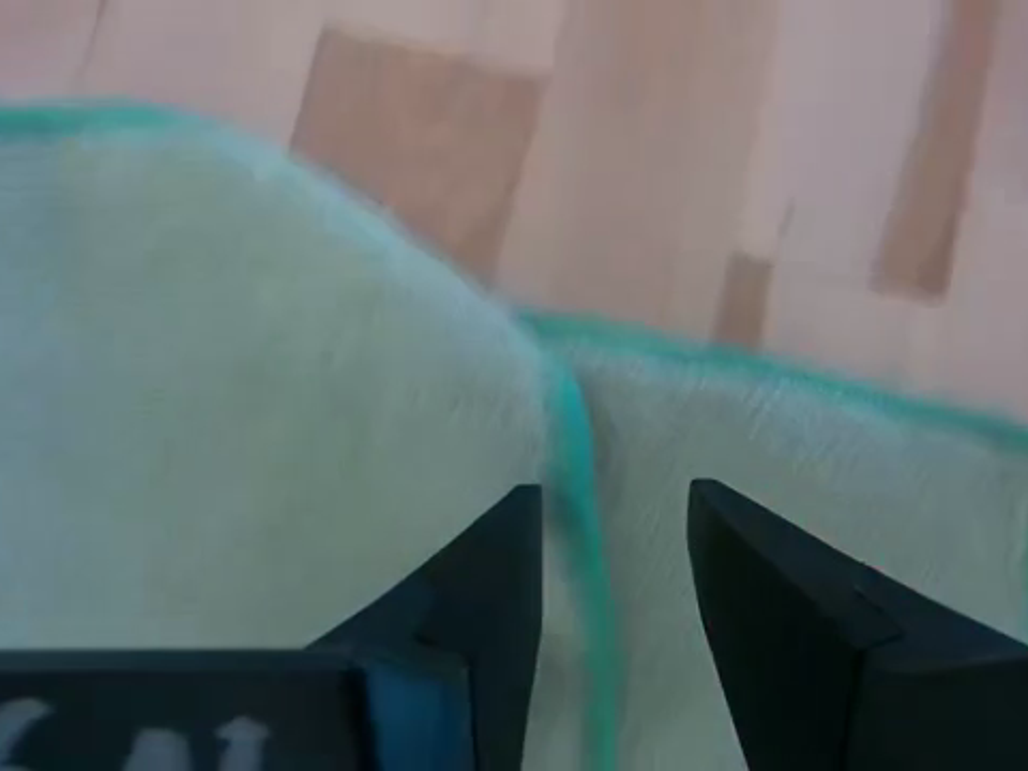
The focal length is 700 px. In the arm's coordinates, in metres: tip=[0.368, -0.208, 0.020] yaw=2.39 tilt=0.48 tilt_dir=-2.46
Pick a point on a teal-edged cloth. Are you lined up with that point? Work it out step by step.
Teal-edged cloth: pixel (195, 388)
Going straight down, the gripper lands at: (594, 507)
Error right in the picture ≈ -0.076 m
Error up in the picture ≈ 0.022 m
Picture right, in the arm's axes = (cos(yaw), sin(yaw)) = (cos(2.39), sin(2.39)) = (-0.731, 0.683)
Picture up, in the arm's axes = (-sin(yaw), cos(yaw)) = (-0.683, -0.731)
Move = error right × picture right + error up × picture up = -0.076 × (-0.731, 0.683) + 0.022 × (-0.683, -0.731) = (0.041, -0.068) m
Goal = tip + move = (0.368, -0.208) + (0.041, -0.068) = (0.409, -0.276) m
Length of the move = √(0.041² + (-0.068)²) = 0.079 m
Lined up (within 0.02 m)? 0.079 ≥ 0.02, so no
